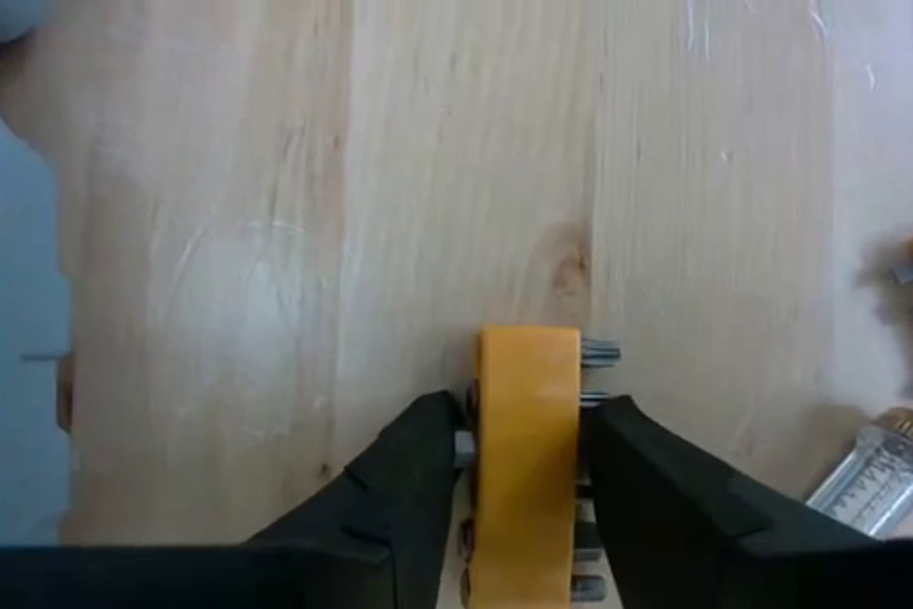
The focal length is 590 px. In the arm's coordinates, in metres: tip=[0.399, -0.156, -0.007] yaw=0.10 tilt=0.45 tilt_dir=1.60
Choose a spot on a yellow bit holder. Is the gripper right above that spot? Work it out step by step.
Yellow bit holder: at (528, 454)
Where the gripper would land: (534, 422)
Offset right in the image ~ -0.002 m
Offset up in the image ~ -0.005 m
Image right, in the arm's axes = (cos(yaw), sin(yaw)) = (cos(0.10), sin(0.10)) = (0.995, 0.100)
Image up, in the arm's axes = (-sin(yaw), cos(yaw)) = (-0.100, 0.995)
Move = offset right * image right + offset up * image up = -0.002 * (0.995, 0.100) + (-0.005) * (-0.100, 0.995) = (-0.001, -0.005) m
Target = tip + move = (0.399, -0.156) + (-0.001, -0.005) = (0.398, -0.161) m
Distance to move = sqrt((-0.001)**2 + (-0.005)**2) = 0.005 m
Lined up (within 0.02 m)? 0.005 < 0.02, so yes
